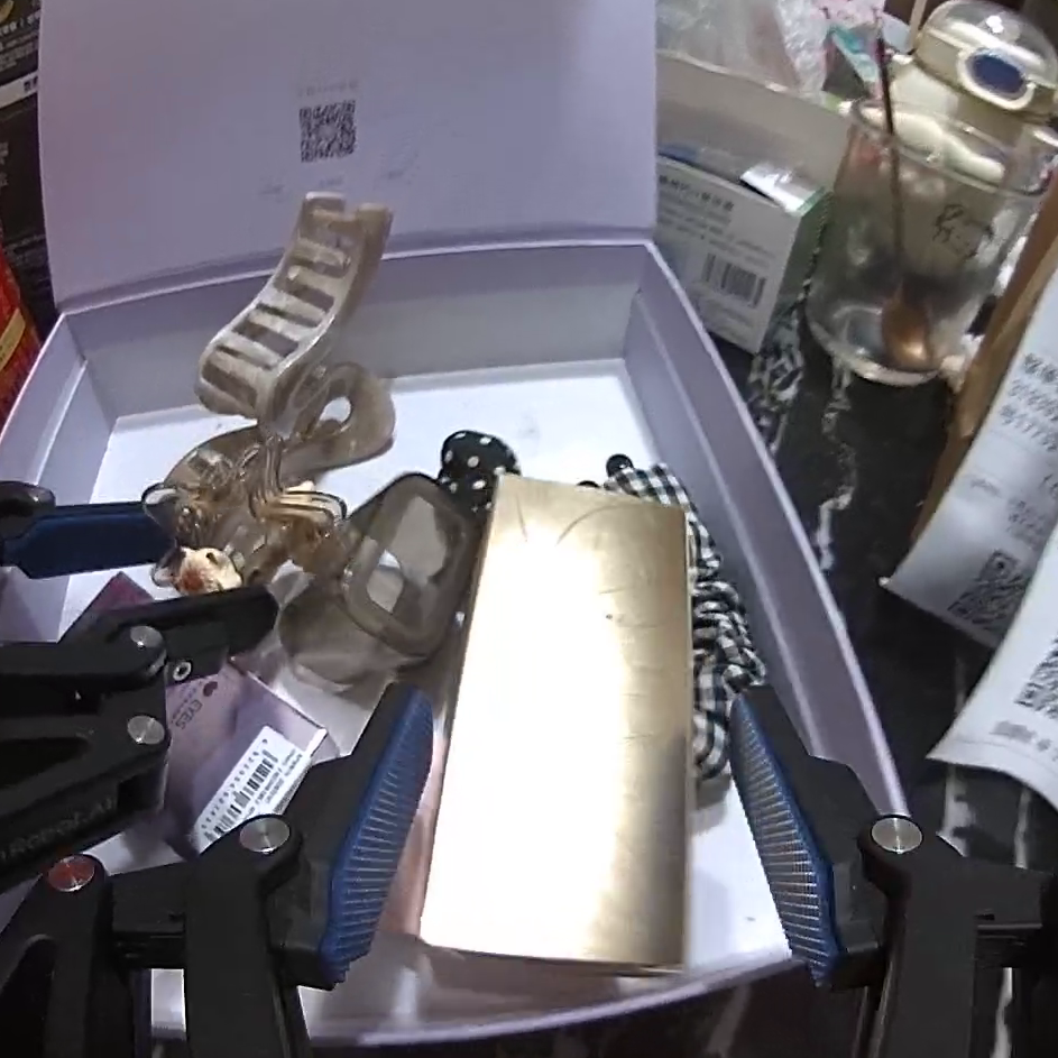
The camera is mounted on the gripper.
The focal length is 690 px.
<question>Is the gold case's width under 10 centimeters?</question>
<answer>yep</answer>
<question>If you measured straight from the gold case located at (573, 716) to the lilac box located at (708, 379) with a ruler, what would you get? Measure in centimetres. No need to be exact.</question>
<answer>11 centimeters</answer>
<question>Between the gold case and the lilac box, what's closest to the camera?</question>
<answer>the gold case</answer>
